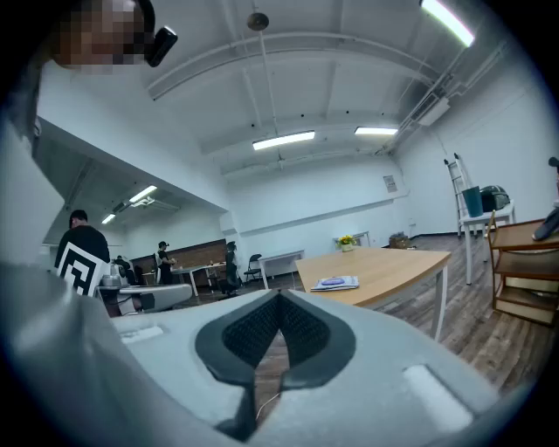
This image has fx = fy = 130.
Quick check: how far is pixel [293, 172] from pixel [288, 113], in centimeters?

162.3

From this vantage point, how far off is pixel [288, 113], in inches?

86.7

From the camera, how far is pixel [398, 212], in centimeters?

336.2

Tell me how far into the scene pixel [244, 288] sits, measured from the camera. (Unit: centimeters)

300.7

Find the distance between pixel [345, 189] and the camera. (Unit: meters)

3.519

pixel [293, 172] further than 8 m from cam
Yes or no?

no

